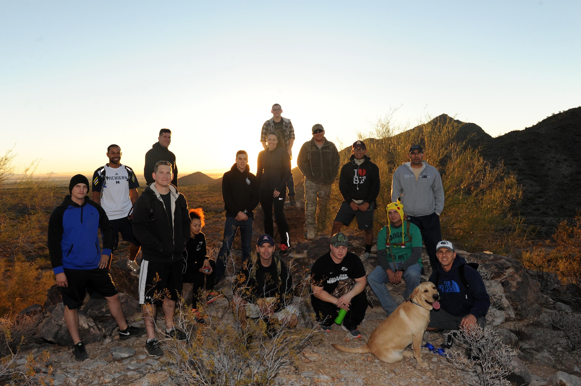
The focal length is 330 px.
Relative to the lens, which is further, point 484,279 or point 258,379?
point 484,279

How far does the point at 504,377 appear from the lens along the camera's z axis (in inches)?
144

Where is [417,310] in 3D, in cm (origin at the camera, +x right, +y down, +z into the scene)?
(146, 135, 380)

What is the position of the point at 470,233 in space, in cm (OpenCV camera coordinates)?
(516, 118, 948)

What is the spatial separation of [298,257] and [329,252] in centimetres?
207

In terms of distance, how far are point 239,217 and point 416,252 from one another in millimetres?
2770

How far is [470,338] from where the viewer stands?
3643 millimetres

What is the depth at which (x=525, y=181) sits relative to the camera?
102 ft

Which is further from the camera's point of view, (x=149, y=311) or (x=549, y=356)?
(x=549, y=356)

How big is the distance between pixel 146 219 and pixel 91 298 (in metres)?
2.48

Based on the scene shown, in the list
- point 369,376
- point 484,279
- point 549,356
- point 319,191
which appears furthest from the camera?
point 319,191

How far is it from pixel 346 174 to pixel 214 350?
3.73 meters

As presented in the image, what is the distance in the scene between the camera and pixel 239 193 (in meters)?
5.52

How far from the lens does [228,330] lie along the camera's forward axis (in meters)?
3.33

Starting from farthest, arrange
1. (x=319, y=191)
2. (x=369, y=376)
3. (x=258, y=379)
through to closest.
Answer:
(x=319, y=191)
(x=369, y=376)
(x=258, y=379)

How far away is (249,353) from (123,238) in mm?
3142

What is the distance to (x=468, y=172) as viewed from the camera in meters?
9.63

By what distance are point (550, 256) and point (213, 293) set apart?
1154 centimetres

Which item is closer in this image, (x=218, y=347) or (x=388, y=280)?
(x=218, y=347)

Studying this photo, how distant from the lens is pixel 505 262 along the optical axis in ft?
19.9

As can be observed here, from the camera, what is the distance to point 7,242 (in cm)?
1007

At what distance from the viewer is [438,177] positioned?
211 inches

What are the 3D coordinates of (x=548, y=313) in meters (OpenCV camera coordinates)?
(4.60, 2.15, 5.88)
